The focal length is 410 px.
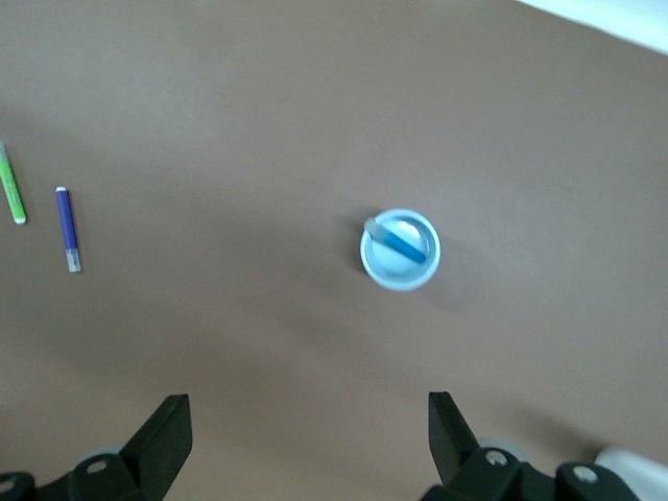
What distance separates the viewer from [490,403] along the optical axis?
0.549m

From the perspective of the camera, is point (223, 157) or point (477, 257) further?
point (223, 157)

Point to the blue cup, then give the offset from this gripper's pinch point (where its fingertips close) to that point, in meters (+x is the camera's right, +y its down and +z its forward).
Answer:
[384,275], offset (0.072, -0.031, 0.354)

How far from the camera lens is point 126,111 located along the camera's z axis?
23.84 inches

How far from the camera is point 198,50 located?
0.584m

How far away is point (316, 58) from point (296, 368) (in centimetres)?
44.1

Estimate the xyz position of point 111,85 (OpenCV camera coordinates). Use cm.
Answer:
(-34.2, -25.4, 60.7)

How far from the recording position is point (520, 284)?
1.756 feet

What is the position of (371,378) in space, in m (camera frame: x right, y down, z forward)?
(0.049, 0.179, 0.572)

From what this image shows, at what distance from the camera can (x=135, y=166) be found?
0.608 m

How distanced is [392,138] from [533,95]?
188 mm

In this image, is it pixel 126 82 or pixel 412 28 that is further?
pixel 126 82

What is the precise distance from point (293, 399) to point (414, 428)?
6.99 inches

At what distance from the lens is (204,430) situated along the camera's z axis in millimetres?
614

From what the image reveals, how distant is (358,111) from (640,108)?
1.165ft

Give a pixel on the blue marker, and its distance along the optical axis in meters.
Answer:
[400,243], 0.522 meters

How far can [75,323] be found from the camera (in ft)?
2.092

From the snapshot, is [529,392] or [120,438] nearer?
[529,392]

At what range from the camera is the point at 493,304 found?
54.2 centimetres
